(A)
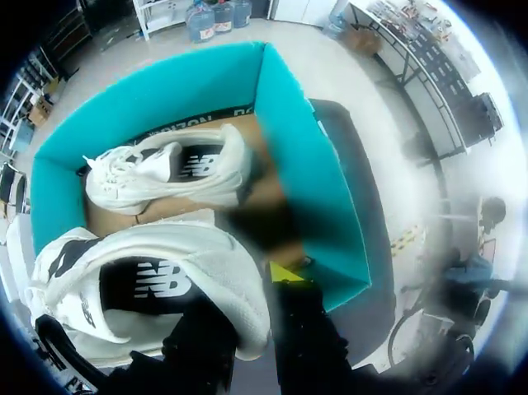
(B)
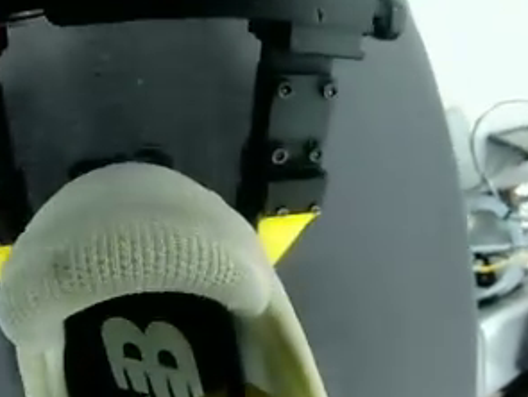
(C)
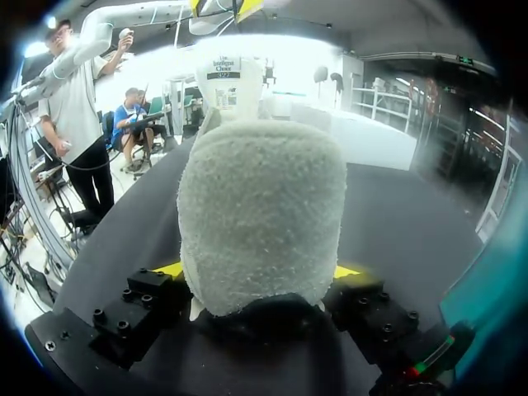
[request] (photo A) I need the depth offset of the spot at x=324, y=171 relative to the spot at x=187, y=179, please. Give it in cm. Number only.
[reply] -6.8
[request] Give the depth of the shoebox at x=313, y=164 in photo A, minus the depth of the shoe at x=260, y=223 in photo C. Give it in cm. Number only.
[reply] 10.8
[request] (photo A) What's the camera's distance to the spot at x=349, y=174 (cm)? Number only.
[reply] 30.9
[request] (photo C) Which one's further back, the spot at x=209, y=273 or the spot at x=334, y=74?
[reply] spot at x=334, y=74
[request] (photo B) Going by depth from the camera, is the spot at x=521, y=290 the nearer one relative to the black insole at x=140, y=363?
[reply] no
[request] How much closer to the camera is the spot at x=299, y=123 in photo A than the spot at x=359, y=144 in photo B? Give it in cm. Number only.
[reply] 3.5
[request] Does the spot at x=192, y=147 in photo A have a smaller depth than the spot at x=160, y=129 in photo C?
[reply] yes
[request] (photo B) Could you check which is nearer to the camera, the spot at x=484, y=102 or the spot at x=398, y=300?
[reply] spot at x=398, y=300
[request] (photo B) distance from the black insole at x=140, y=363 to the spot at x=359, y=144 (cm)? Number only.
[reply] 15.0
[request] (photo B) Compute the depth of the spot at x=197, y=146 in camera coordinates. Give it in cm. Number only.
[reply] 16.7
